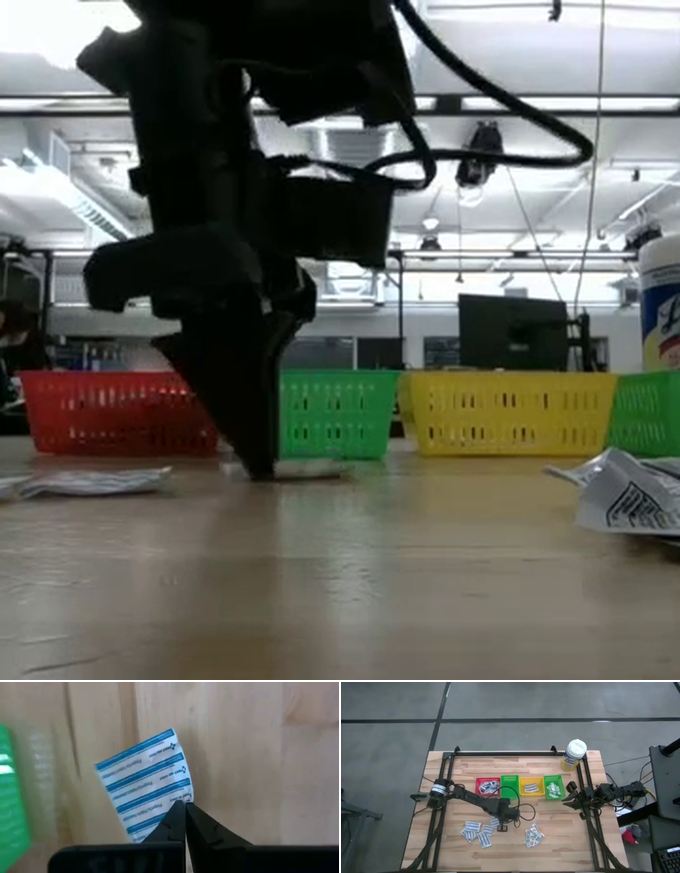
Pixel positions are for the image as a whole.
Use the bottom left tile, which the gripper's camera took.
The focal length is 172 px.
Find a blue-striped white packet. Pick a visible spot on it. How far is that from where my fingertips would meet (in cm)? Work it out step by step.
Where the fingertips would meet: at (186, 809), depth ≈ 11.0 cm
Blue-striped white packet: at (145, 793), depth ≈ 11.4 cm
Forward = object depth - fingertip depth = 11.4 - 11.0 = 0.4 cm
Right of the fingertips ≈ -2.7 cm
Down from the fingertips ≈ -1.0 cm
Total distance = √(forward² + right² + down²) = √(0.4² + (-2.7)² + (-1.0)²) = 2.9 cm
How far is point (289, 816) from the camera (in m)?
0.11
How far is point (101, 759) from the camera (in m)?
0.11
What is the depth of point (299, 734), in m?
0.10
